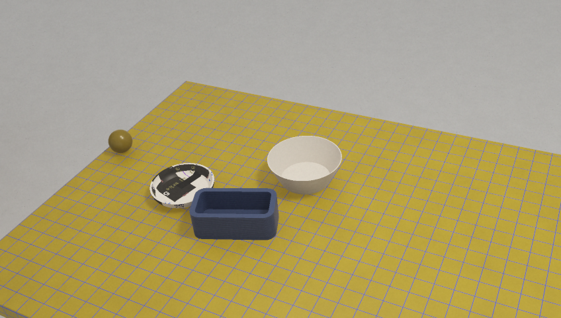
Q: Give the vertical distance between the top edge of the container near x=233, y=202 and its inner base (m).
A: 0.037 m
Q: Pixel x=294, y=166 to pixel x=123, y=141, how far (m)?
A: 0.311 m
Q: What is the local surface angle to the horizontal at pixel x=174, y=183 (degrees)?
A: 0°
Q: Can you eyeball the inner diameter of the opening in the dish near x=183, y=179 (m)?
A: 0.099 m
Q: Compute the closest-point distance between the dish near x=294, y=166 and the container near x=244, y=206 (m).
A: 0.032 m
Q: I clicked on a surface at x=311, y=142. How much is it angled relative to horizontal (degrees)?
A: 68°
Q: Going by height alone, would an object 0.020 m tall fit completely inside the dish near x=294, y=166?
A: yes
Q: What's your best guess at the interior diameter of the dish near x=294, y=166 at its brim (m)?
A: 0.118 m
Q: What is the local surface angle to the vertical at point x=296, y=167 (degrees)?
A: 89°
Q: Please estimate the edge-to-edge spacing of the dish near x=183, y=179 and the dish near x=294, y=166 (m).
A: 0.092 m
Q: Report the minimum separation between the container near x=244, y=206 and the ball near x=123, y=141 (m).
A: 0.224 m
